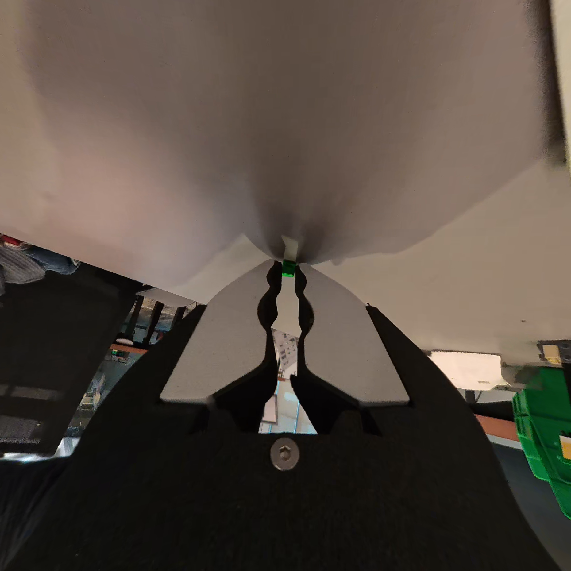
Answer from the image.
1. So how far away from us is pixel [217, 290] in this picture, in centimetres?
Approx. 23 centimetres.
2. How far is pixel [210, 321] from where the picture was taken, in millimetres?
Approx. 87 millimetres.
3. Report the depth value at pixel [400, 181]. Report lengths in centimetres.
Approx. 8 centimetres.
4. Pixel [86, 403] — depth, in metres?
Approx. 2.92 metres.
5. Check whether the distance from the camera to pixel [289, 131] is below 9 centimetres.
Yes.
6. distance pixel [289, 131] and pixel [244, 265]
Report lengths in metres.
Approx. 0.10 metres.
